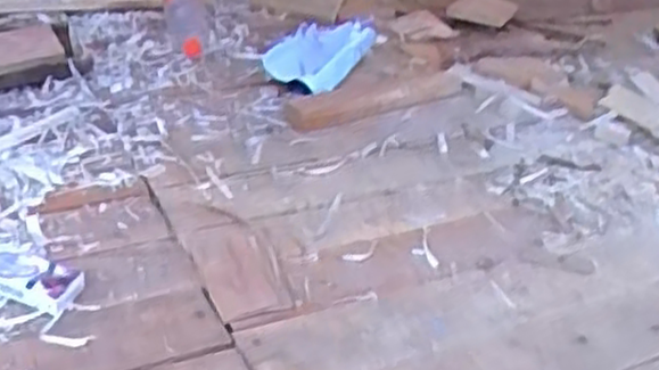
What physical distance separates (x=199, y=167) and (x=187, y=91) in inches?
7.31

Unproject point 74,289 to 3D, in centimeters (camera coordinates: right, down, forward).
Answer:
(-24.6, 10.1, 82.5)

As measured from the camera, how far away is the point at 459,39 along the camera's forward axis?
1.423 m

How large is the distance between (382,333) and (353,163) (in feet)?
1.037

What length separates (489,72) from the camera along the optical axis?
133.4 cm

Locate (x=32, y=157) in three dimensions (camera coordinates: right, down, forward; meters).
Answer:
(-0.350, -0.032, 1.003)

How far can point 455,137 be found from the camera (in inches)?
46.23

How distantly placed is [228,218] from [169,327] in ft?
0.638

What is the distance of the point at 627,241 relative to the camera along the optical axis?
1.027 meters

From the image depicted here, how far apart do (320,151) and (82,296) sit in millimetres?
390

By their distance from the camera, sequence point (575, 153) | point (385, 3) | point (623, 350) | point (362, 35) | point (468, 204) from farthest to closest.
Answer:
1. point (385, 3)
2. point (362, 35)
3. point (575, 153)
4. point (468, 204)
5. point (623, 350)

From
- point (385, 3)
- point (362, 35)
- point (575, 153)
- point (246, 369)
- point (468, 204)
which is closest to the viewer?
point (246, 369)

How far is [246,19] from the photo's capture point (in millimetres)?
1387

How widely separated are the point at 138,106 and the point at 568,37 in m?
0.765

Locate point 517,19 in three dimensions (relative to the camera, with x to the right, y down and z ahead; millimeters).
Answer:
(324, -285, 1501)

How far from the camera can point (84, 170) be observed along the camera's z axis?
0.999 metres

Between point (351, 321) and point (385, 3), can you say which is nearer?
point (351, 321)

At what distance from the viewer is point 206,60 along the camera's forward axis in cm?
125.4

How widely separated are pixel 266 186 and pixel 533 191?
0.331 meters

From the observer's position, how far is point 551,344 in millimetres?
858

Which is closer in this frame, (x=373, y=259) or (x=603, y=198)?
(x=373, y=259)

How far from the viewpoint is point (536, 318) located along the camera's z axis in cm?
89.2

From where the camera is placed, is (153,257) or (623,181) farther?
(623,181)
